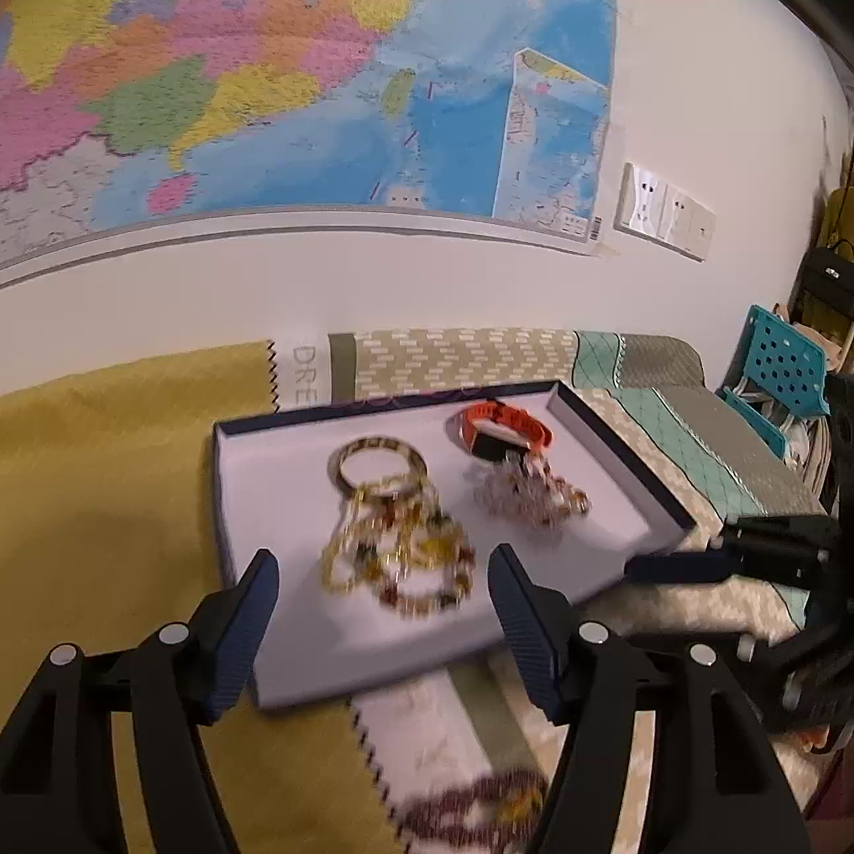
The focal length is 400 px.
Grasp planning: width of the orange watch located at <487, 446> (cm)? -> 6.7 cm
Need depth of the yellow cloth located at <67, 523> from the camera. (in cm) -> 21.3 cm
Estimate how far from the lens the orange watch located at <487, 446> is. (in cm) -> 28.6 cm
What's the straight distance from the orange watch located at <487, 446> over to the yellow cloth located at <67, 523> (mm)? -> 306 mm
